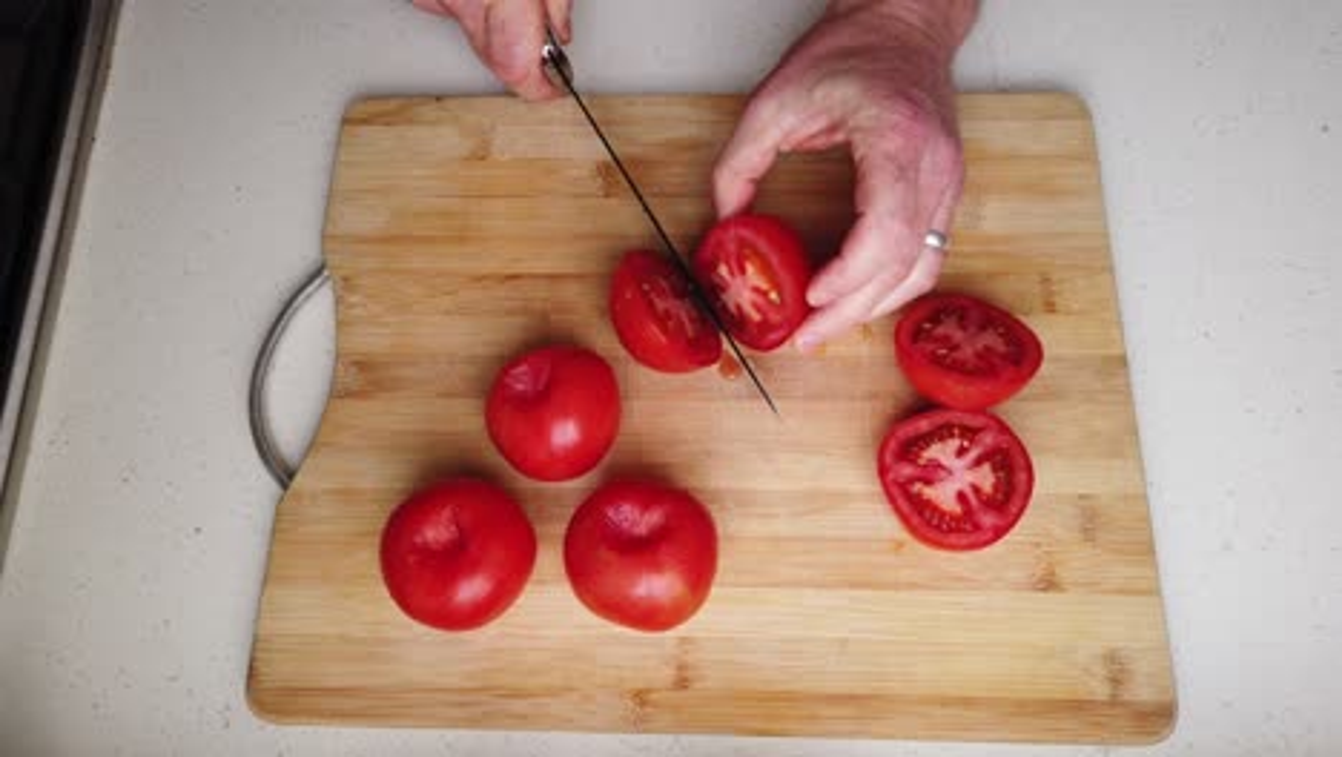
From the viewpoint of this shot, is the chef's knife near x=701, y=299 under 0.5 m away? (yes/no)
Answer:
no
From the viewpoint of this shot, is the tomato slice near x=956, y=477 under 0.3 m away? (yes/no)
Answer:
no
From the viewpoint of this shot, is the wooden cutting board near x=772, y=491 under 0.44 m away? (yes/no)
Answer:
no
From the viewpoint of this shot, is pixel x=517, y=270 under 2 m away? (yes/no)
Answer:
yes
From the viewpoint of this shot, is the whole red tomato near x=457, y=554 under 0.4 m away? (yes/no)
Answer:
no
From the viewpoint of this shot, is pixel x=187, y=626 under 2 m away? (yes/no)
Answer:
yes
